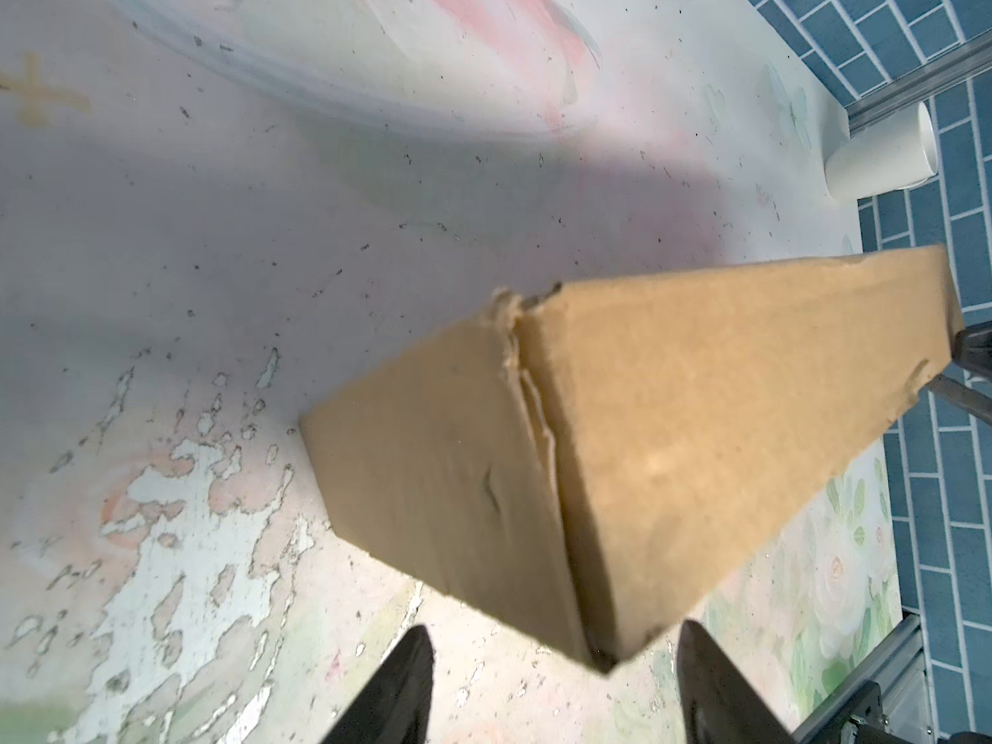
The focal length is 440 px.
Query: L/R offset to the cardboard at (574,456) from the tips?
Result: Right: 0.3 cm
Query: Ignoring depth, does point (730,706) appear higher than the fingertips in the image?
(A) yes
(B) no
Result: B
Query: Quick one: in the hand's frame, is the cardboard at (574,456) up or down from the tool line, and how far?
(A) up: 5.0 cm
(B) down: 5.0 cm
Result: A
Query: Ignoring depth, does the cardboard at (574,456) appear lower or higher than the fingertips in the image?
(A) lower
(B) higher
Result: B
